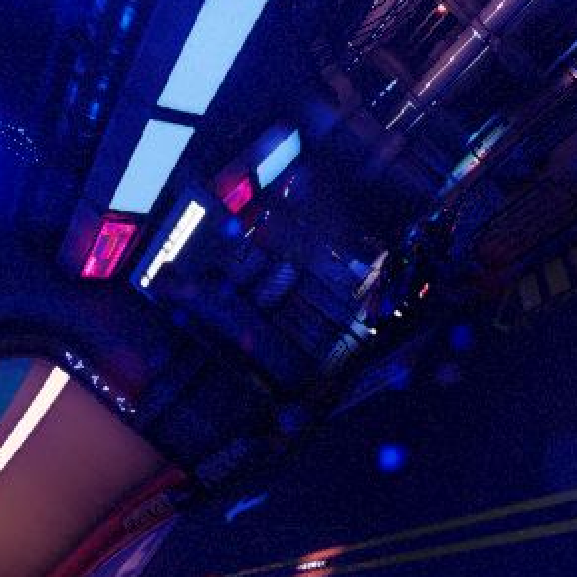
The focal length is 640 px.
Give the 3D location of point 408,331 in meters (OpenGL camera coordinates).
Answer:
(3.71, -1.37, -19.45)

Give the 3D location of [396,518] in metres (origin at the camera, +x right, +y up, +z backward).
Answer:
(1.94, -4.12, -11.06)

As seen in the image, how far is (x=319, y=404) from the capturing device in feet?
67.0

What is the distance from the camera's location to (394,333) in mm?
20600

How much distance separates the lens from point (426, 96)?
3450 cm

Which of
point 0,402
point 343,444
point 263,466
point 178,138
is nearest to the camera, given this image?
point 343,444

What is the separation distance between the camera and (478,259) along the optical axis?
55.2 ft

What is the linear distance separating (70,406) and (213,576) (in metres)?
17.2

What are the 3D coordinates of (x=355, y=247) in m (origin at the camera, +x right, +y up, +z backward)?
(3.66, 2.11, -34.82)

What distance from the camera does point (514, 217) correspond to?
731 inches

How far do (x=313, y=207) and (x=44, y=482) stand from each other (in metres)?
21.9

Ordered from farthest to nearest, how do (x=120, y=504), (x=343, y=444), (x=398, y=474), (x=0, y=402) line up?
1. (x=120, y=504)
2. (x=0, y=402)
3. (x=343, y=444)
4. (x=398, y=474)

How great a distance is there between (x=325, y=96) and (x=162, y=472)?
2086cm

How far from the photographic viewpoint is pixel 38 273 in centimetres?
2441

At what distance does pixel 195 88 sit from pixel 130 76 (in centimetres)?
170

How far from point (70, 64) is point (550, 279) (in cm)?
1439

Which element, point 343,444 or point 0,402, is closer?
point 343,444

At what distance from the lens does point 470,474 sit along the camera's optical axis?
400 inches

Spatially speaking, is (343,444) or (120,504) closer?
(343,444)

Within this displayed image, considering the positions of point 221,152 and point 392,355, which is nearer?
point 392,355

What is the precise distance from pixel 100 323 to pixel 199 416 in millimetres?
5268

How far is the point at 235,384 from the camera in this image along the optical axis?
1013 inches

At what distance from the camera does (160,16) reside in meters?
15.3
